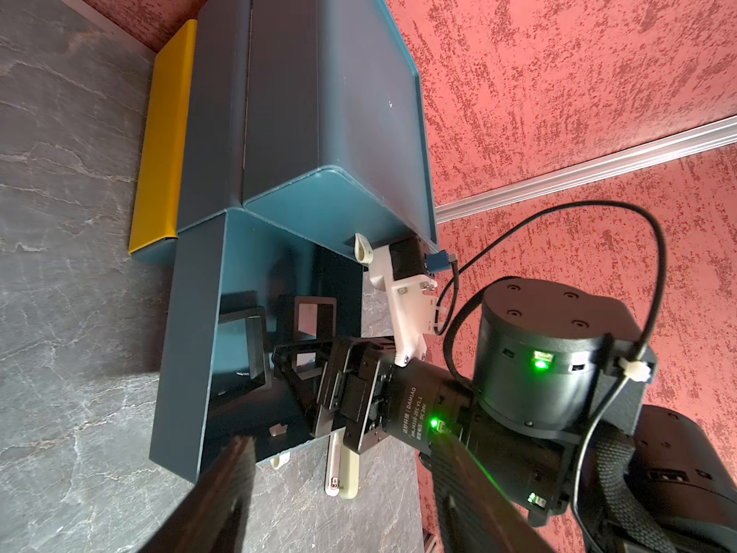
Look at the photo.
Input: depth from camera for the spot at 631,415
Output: about 15.2 cm
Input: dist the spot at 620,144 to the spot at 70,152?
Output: about 85.6 cm
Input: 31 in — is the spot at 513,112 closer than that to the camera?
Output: yes
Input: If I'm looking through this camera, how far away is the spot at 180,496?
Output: about 27.0 cm
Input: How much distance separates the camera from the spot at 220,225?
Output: about 19.6 cm
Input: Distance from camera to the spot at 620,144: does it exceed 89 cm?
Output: no
